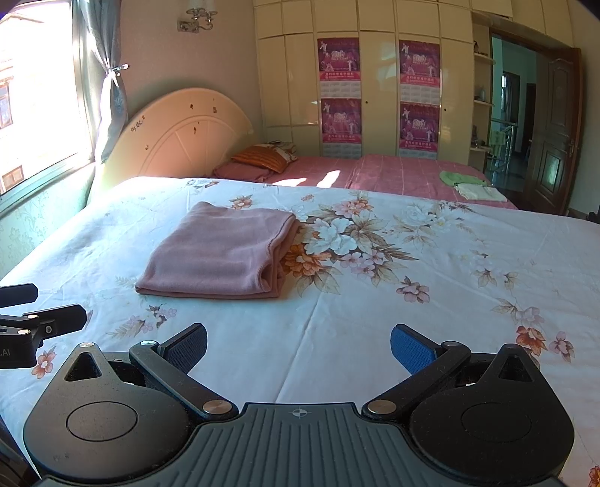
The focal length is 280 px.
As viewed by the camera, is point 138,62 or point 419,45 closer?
point 138,62

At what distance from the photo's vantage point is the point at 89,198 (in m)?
0.976

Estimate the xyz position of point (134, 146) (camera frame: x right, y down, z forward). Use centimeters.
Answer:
(-82.7, -55.6, 112.9)

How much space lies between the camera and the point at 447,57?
1.775 meters

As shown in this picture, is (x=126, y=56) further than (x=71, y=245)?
Yes

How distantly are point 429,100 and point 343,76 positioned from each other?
2.730 feet

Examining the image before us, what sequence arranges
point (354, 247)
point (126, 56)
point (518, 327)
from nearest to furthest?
point (518, 327)
point (354, 247)
point (126, 56)

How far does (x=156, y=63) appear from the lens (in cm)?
115.6

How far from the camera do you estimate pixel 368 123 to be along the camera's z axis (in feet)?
7.757

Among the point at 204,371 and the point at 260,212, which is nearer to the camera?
the point at 204,371

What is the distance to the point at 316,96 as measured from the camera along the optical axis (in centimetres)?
233.5

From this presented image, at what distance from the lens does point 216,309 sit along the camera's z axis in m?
0.396

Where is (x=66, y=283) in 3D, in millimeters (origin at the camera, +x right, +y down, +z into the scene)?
(-509, 53, 448)

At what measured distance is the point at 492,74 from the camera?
1937mm

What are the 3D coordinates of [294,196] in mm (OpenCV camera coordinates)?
(-16, -163, 715)

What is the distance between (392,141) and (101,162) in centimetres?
237.3

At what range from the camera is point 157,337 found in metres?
0.349

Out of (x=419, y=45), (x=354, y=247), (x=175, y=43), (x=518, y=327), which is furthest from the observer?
(x=419, y=45)

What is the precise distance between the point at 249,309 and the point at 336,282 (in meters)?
0.137

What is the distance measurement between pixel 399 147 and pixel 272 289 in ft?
8.183

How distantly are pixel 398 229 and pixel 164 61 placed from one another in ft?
5.341

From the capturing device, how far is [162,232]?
1.977 ft

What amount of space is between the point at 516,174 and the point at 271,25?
4234 mm
